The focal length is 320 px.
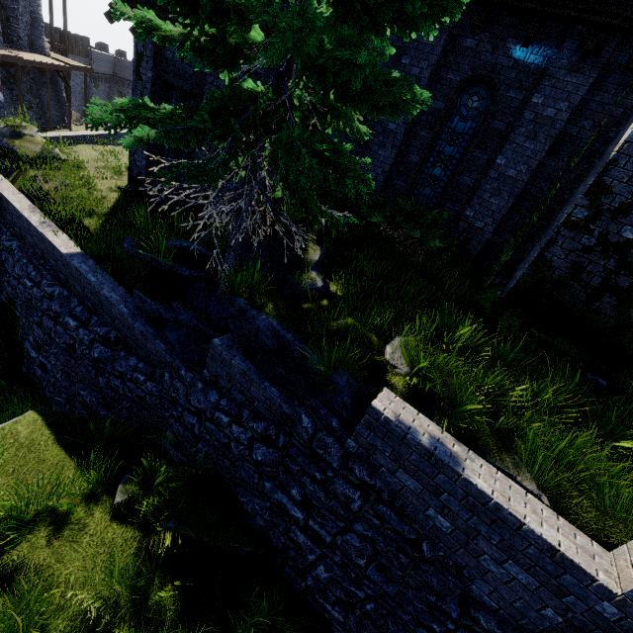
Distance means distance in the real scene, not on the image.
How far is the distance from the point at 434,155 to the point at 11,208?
13.2 metres

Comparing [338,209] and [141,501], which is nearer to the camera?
[141,501]

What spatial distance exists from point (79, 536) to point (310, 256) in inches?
240

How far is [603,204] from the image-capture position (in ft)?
19.0

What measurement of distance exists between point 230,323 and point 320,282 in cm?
202

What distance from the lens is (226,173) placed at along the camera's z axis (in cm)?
602

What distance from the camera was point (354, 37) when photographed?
10.9ft

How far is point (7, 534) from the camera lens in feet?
15.3

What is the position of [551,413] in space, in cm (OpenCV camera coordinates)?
(371, 154, 499)

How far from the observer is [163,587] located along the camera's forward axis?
479 centimetres

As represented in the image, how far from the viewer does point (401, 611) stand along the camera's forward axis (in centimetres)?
461

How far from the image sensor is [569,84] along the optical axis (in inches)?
300

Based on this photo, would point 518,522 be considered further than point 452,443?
No

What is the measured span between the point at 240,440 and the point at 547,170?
10.0 meters

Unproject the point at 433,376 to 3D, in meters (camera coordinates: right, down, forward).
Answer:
(1.89, 0.97, 5.11)

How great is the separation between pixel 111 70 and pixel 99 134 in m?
46.1

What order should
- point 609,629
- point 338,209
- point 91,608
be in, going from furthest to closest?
1. point 338,209
2. point 91,608
3. point 609,629

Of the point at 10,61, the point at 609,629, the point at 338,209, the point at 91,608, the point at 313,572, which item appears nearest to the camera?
the point at 609,629

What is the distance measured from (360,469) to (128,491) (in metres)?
4.00

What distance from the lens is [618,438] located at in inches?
187

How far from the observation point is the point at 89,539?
16.0ft

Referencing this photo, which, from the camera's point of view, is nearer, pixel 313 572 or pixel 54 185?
pixel 313 572

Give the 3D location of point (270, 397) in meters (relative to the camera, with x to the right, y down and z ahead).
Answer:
(-0.77, 1.36, 5.32)
